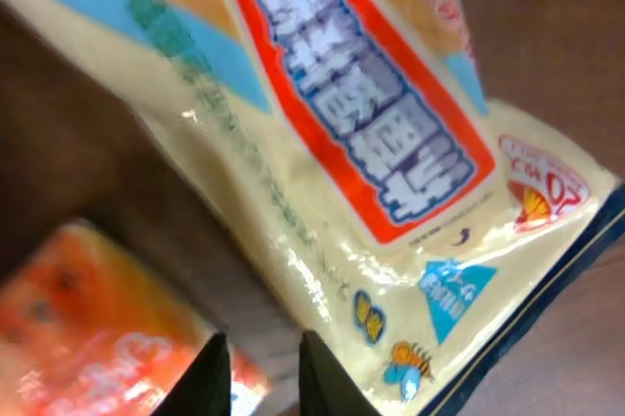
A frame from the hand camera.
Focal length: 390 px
Question for the scene: gripper goes 0.06 m ahead in its facing direction — is the bag located at [419, 212] still beyond it?
No

How far left or right of the fingertips is the bag located at [419, 212] in m?
Right by 0.045 m

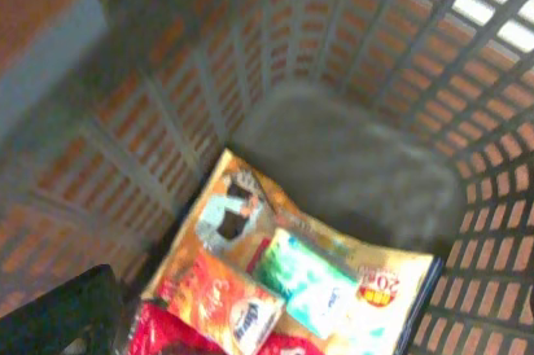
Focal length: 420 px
Question for the scene: gripper goes 0.1 m ahead in its facing direction — is the red pack located at [167, 345] still beyond it?
Yes

How far left or right of the fingertips is the red pack located at [167, 345] in m?
Left by 0.117 m

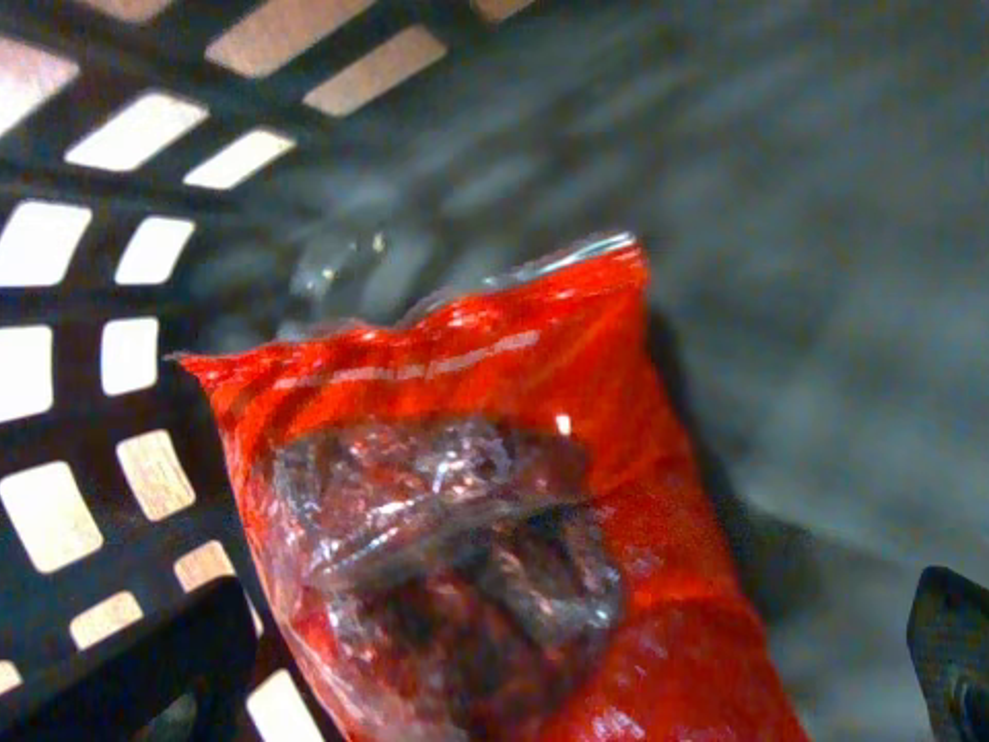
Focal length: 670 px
Question for the scene: gripper goes 0.016 m ahead in its facing direction — is the red pack located at [509, 604] still beyond it?
Yes

How far left or right of the fingertips is the red pack located at [509, 604] in m?
Left by 0.015 m

